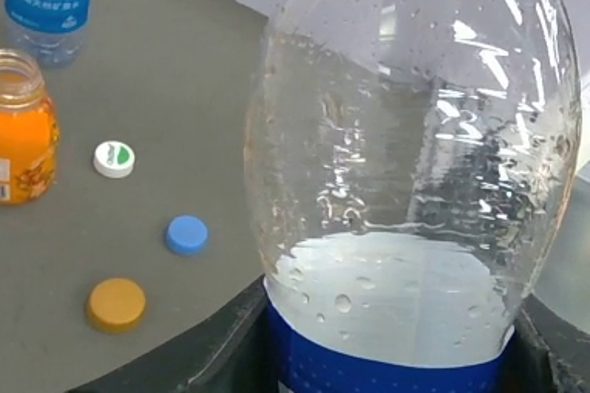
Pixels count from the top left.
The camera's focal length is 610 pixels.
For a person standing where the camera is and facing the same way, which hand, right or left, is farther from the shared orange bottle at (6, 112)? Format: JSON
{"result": "right"}
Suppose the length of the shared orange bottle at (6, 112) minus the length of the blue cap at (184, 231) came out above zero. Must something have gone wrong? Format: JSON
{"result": "no"}
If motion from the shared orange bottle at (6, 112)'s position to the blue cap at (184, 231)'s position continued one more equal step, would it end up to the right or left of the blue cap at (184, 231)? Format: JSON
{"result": "right"}
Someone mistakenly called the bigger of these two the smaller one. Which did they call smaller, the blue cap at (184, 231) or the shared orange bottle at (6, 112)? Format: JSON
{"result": "the shared orange bottle"}
